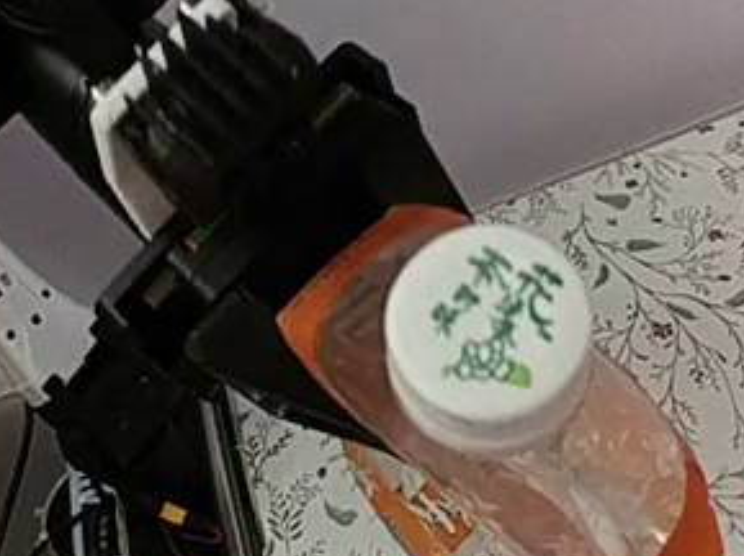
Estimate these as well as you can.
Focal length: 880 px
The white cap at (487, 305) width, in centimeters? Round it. 3 cm
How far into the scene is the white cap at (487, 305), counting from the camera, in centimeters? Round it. 12 cm
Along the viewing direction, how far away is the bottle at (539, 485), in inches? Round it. 6 in
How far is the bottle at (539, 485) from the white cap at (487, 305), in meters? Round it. 0.04 m
